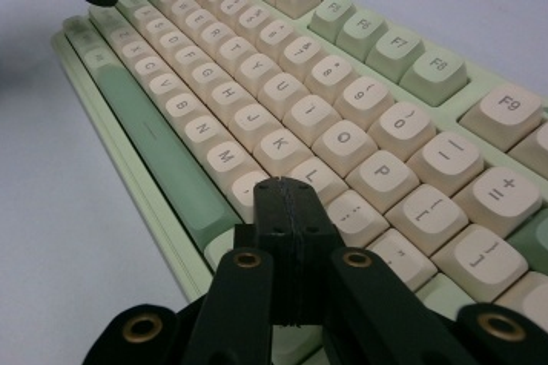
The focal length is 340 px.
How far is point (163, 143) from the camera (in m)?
0.14
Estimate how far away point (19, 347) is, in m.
0.13
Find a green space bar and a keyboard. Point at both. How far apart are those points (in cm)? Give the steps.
Green space bar: pixel (207, 217), depth ≈ 11.6 cm
Keyboard: pixel (238, 91), depth ≈ 14.5 cm
Offset in the image plane ≈ 5.3 cm
Depth offset = 14.5 - 11.6 = 2.9 cm
Straight-line distance = √(offset in the image plane² + depth offset²) = √(5.3² + 2.9²) = 6.0 cm
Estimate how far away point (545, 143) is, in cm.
10.0
